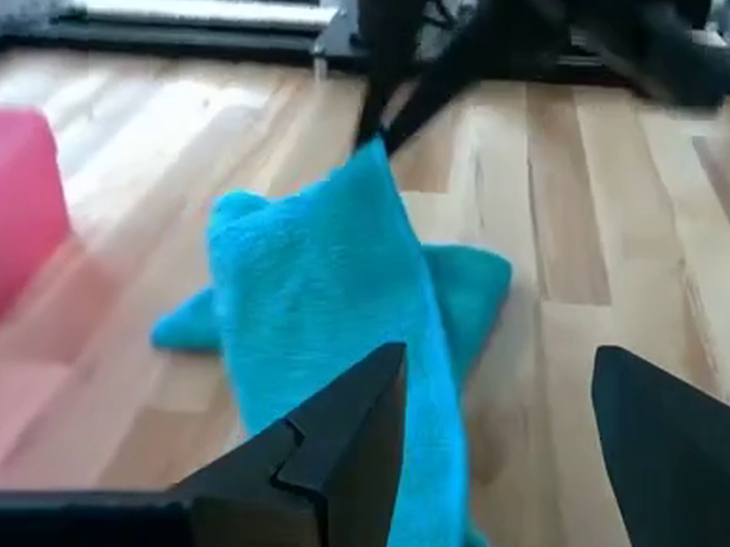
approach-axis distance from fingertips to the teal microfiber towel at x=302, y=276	0.105 m
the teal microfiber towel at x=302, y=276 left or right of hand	left
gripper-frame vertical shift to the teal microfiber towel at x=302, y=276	down 0.020 m
